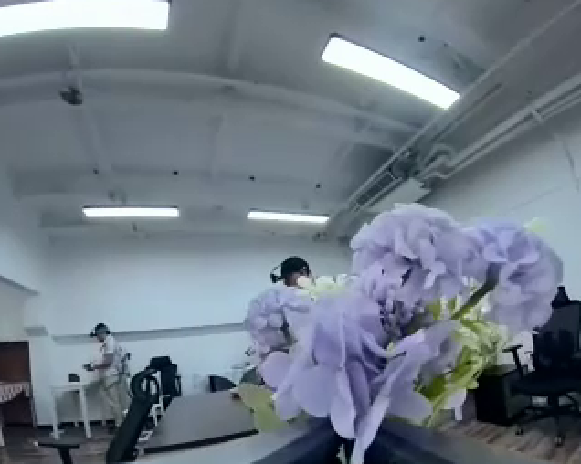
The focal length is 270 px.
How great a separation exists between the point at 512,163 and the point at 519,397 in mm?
2841

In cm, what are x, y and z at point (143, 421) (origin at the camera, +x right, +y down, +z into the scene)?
(-80.1, 91.8, 118.9)

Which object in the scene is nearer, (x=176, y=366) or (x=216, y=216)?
(x=176, y=366)

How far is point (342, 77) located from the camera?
308.1 cm

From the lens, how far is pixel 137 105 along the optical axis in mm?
2833

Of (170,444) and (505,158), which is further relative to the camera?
(505,158)

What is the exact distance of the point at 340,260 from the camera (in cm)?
609.6

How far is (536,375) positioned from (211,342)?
15.885 feet

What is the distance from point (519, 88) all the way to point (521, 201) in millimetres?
1409

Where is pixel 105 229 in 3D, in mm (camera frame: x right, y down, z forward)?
(-3474, -141, 4975)

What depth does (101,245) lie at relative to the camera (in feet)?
15.933

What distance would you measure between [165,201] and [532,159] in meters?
5.287

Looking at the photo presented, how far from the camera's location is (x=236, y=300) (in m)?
5.168

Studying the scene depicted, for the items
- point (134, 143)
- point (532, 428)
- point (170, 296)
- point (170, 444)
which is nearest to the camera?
point (170, 444)

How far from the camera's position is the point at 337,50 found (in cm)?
187.7

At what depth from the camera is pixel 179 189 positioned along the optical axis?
4481 millimetres

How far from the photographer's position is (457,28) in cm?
233.4

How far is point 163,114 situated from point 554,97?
13.961 feet

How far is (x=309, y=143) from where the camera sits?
3.988 metres

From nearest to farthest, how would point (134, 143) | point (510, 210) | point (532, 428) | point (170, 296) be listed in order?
point (532, 428), point (510, 210), point (134, 143), point (170, 296)

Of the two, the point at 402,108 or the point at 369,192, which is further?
the point at 369,192

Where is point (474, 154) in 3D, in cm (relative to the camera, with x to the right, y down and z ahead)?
(222.2, -105.4, 298.4)

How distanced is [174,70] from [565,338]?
4.655 meters
